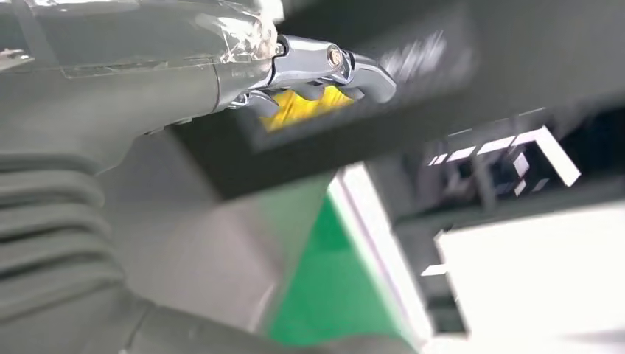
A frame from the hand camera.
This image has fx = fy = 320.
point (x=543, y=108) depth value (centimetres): 22.2
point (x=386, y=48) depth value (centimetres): 22.9
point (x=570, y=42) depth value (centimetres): 20.1
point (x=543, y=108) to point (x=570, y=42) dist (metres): 0.043
